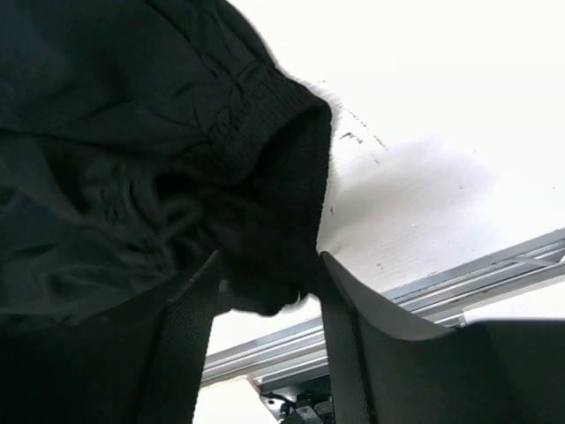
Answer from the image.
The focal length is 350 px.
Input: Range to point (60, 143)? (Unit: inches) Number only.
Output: 9.3
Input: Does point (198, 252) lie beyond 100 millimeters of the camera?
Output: yes
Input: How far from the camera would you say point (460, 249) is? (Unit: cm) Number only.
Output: 25.5
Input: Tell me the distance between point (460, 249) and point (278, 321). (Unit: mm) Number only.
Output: 159
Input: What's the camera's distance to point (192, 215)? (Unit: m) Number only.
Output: 0.224
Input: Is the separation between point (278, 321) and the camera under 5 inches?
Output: no
